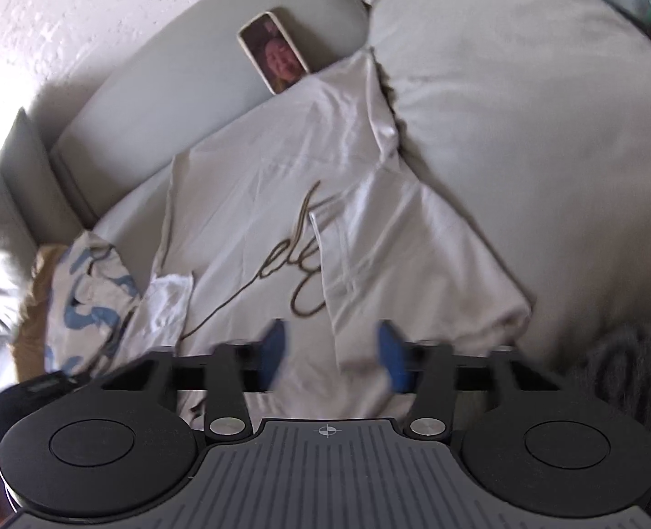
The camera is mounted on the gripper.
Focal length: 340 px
Need depth of the point at (x=292, y=506) from the camera. Use inches. Digits only.
1.6
Which one's nearer, the point at (x=381, y=216) or the point at (x=530, y=210)?
point at (x=530, y=210)
The point at (x=494, y=504) is how far from the camera? Use inches. Digits only.
1.5
